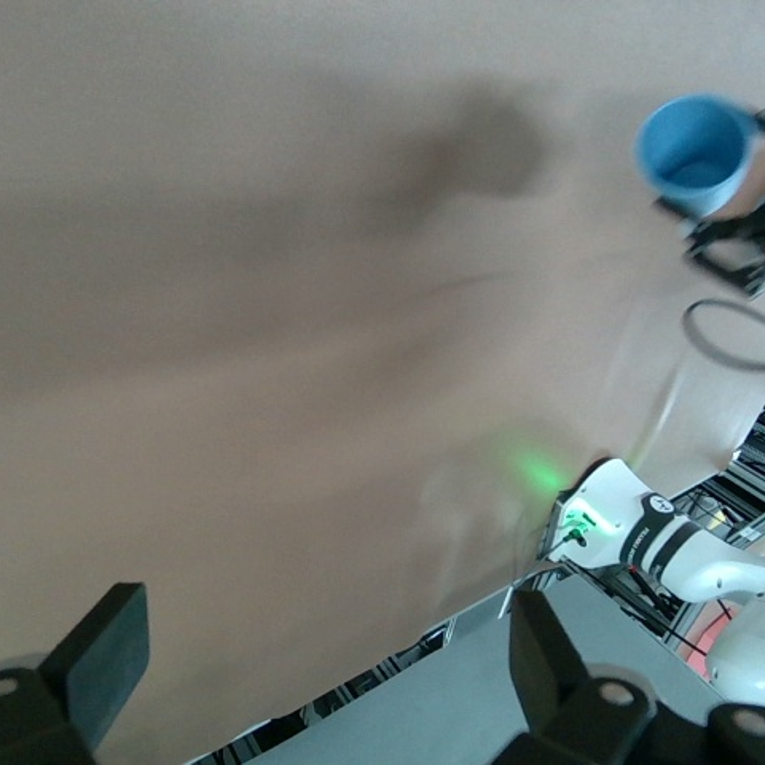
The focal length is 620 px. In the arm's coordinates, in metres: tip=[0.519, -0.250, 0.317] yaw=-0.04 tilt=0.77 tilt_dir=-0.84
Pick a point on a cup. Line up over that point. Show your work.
Cup: at (695, 149)
Spot straight below the gripper: (57, 249)
Error right in the image ≈ 0.418 m
Error up in the image ≈ 0.026 m
Image right, in the arm's axes = (cos(yaw), sin(yaw)) = (cos(-0.04), sin(-0.04)) = (0.999, -0.040)
Image up, in the arm's axes = (-sin(yaw), cos(yaw)) = (0.040, 0.999)
Move = error right × image right + error up × image up = 0.418 × (0.999, -0.040) + 0.026 × (0.040, 0.999) = (0.419, 0.009) m
Target = tip + move = (0.519, -0.250) + (0.419, 0.009) = (0.938, -0.241) m
Length of the move = √(0.419² + 0.009²) = 0.419 m
Lined up to begin with (within 0.02 m)? 0.419 ≥ 0.02, so no
